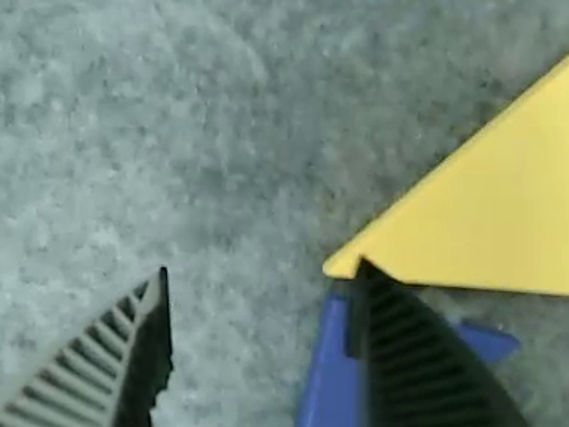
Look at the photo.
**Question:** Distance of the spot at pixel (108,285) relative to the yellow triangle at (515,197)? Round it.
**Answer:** Straight line: 0.10 m.

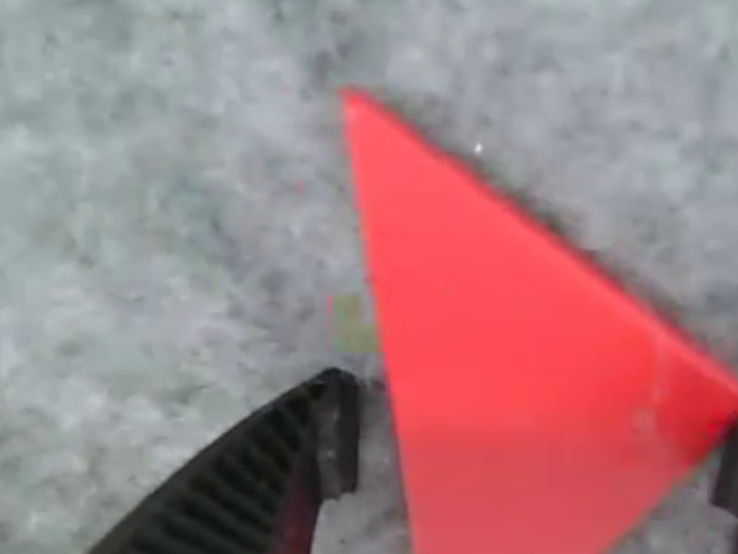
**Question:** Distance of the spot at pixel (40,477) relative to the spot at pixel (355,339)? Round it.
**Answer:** Straight line: 0.05 m.

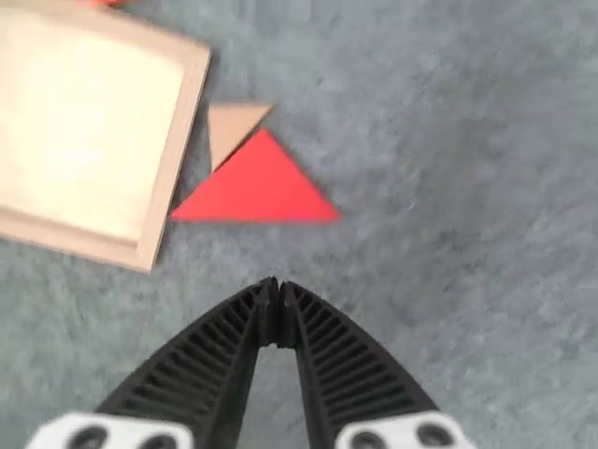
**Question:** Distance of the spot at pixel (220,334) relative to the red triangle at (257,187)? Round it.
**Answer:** Straight line: 0.14 m.

